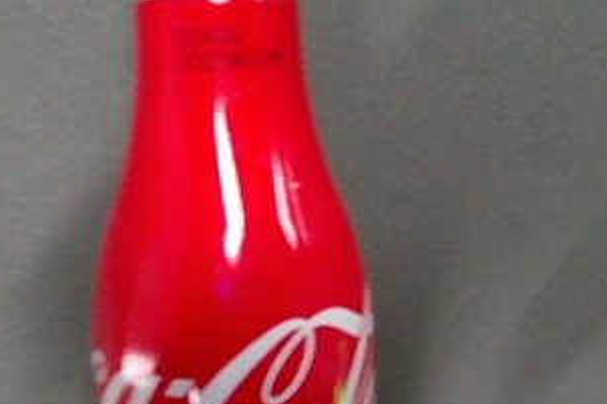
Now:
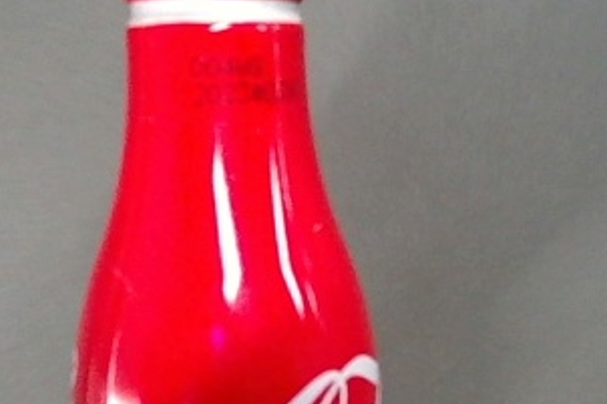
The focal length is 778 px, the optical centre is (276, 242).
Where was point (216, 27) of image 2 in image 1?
moved
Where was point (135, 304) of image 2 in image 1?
moved
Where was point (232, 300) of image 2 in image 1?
moved
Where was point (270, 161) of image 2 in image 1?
moved
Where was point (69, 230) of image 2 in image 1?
out of view
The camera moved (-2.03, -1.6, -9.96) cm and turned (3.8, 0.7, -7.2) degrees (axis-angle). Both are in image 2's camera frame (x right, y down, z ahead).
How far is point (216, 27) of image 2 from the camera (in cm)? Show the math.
Same point in image 1: it moved, so can't triangulate
Depth ≈ 10.5 cm
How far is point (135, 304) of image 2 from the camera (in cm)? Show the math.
Same point in image 1: it moved, so can't triangulate
Depth ≈ 10.7 cm
